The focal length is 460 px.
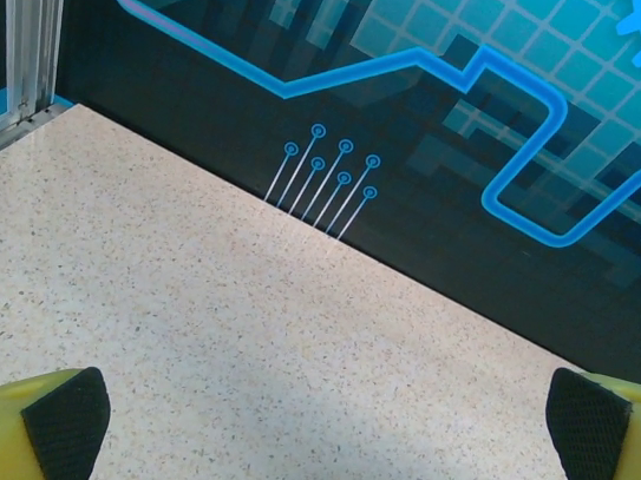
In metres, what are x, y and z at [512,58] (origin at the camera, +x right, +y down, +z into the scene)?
(0.190, -0.180, 0.447)

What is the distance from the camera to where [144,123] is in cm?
58.2

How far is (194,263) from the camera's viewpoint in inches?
19.23

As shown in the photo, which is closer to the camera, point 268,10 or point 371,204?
point 268,10

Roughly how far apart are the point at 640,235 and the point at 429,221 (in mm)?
242

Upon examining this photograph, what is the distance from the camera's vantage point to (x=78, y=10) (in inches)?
20.09

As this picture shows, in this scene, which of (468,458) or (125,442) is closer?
(125,442)

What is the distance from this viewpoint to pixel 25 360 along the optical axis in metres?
0.356

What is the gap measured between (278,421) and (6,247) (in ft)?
0.948

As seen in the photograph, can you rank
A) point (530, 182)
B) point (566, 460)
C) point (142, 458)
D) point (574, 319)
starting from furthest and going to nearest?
point (574, 319) → point (530, 182) → point (142, 458) → point (566, 460)

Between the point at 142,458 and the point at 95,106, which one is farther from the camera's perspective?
the point at 95,106

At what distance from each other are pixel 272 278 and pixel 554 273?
1.181 ft

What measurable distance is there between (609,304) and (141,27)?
0.670 m

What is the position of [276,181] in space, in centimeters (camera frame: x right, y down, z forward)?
(-5.6, -7.6, 59.1)

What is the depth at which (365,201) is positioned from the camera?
0.582 metres

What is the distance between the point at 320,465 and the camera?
1.328 feet

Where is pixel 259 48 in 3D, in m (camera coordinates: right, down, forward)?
(-0.067, -0.208, 0.493)

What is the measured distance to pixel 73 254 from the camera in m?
0.433

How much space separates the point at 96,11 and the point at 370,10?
309 mm

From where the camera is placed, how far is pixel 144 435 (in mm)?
359

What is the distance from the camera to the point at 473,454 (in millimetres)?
485

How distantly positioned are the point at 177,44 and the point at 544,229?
0.481 meters

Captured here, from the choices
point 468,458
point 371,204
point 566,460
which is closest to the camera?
point 566,460
